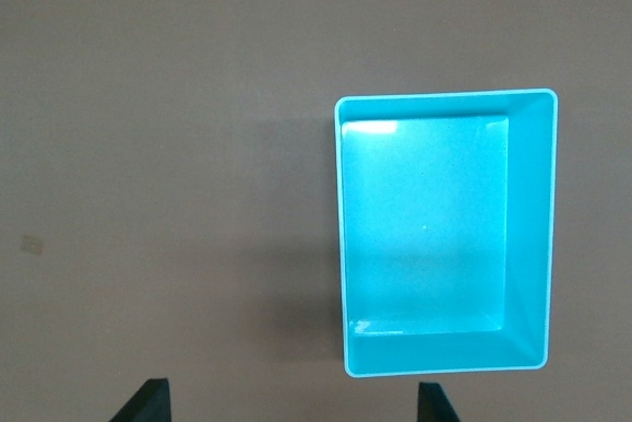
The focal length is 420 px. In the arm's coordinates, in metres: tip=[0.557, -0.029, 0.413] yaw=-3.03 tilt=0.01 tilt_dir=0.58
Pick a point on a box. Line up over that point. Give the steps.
Box: at (531, 226)
Spot straight below the gripper: (317, 246)
Error right in the image: about 0.258 m
Error up in the image: about 0.030 m
Image right, in the arm's axes = (cos(yaw), sin(yaw)) = (cos(-3.03), sin(-3.03)) = (-0.994, -0.111)
Image up, in the arm's axes = (-sin(yaw), cos(yaw)) = (0.111, -0.994)
Move = error right * image right + error up * image up = 0.258 * (-0.994, -0.111) + 0.030 * (0.111, -0.994) = (-0.253, -0.058) m
Target = tip + move = (0.557, -0.029) + (-0.253, -0.058) = (0.304, -0.087) m
Length of the move = sqrt((-0.253)^2 + (-0.058)^2) = 0.260 m
Already lined up (within 0.02 m)? 0.260 >= 0.02, so no
